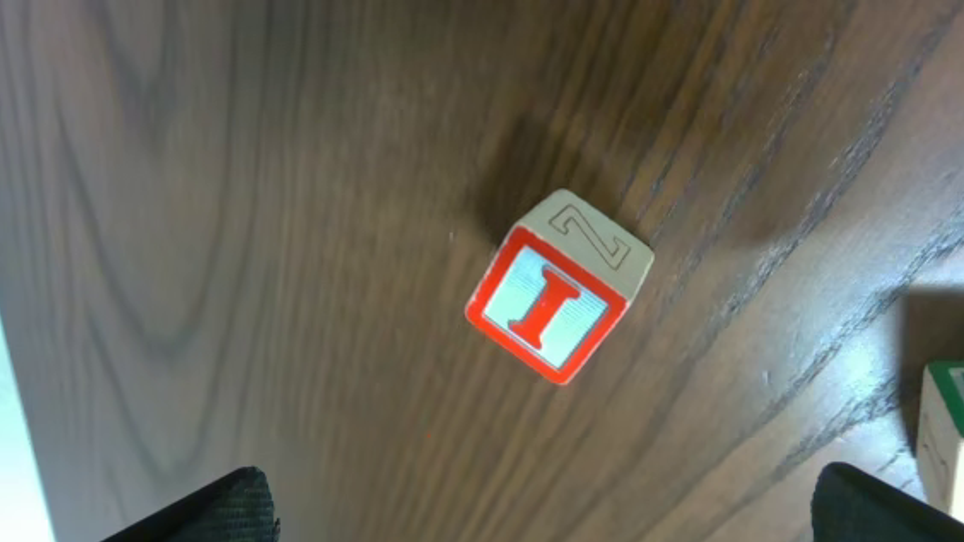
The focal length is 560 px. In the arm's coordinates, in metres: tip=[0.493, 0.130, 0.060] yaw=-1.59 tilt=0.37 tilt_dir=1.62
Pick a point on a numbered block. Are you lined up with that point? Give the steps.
Numbered block: at (561, 282)
Where the gripper would land: (627, 331)
Gap right in the image ≈ -0.009 m
Gap up in the image ≈ 0.027 m
Image right, in the arm's axes = (cos(yaw), sin(yaw)) = (cos(-1.59), sin(-1.59)) = (-0.019, -1.000)
Image up, in the arm's axes = (-sin(yaw), cos(yaw)) = (1.000, -0.019)
Move = gap right · image right + gap up · image up = -0.009 · (-0.019, -1.000) + 0.027 · (1.000, -0.019) = (0.027, 0.008) m
New position = tip + move = (0.493, 0.130) + (0.027, 0.008) = (0.520, 0.138) m
Distance to move = √(0.027² + 0.008²) = 0.028 m
Lined up (within 0.02 m)? 0.028 ≥ 0.02, so no
